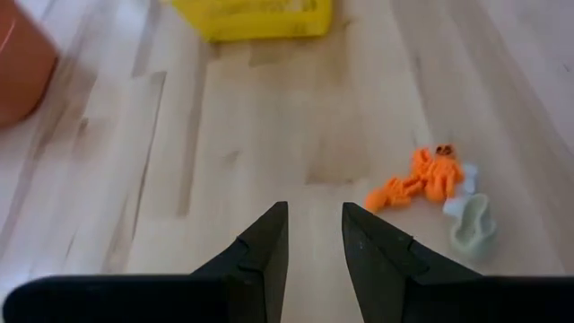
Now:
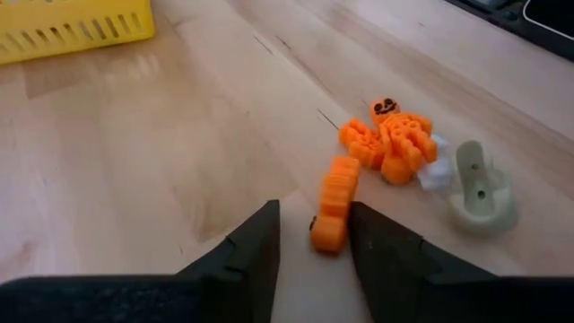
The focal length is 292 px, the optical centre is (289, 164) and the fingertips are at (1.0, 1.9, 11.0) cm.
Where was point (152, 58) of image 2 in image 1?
[321, 52]
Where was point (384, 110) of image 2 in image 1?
[441, 153]
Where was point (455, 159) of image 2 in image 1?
[467, 204]
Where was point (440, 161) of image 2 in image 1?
[456, 201]
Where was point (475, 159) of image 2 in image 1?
[475, 210]
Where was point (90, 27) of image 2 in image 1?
[289, 23]
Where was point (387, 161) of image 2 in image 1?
[427, 186]
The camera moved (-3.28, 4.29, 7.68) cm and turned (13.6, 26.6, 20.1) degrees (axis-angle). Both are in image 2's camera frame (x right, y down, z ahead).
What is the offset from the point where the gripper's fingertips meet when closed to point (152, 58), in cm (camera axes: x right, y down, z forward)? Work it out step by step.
Match in image 1: (321, 52)
Lens distortion: small
Corrected for the turn = (321, 52) rotated by (-13.6, -26.6, -20.1) degrees = (155, 140)
Parallax in y = 140 - 58 = 82 px
Pixels from centre = 140 - 164 = -24 px
Depth = (focal length · move down - pixels from centre · move ahead) / parallax = (292 · 4.29 - (-24) · 7.68) / 82 = (1252.68 - (-184.32)) / 82 = 1437 / 82 = 17.5 cm
Right of the camera ≈ -8.3 cm
Down from the camera ≈ -6.4 cm
From the fingertips = (right, down, depth) - fingertips = (-8.3, -6.4, 17.5) - (1.0, 1.9, 11.0) = (-9.3, -8.3, 6.5) cm
Would the fingertips close on that exact spot? no
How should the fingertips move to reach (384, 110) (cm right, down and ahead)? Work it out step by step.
Match in image 1: (441, 153)
Lens distortion: small
Corrected for the turn = (441, 153) rotated by (-13.6, -26.6, -20.1) degrees = (296, 196)
Parallax in x = 296 - 384 = -88 px
Pixels from centre = 296 - 289 = 7 px
Depth = (focal length · move right - pixels from centre · move ahead) / parallax = (292 · (-3.28) - 7 · 7.68) / (-88) = (-957.76 - 53.76) / (-88) = -1011.52 / (-88) = 11.5 cm
Right of the camera = (x - centre x) · depth / focal length = (384 - 289) · 11.5 / 292 = 3.7 cm
Down from the camera = (y - centre y) · depth / focal length = (110 - 164) · 11.5 / 292 = -2.1 cm
From the fingertips = (right, down, depth) - fingertips = (3.7, -2.1, 11.5) - (1.0, 1.9, 11.0) = (2.7, -4.0, 0.5) cm
Would the fingertips close on that exact spot? no
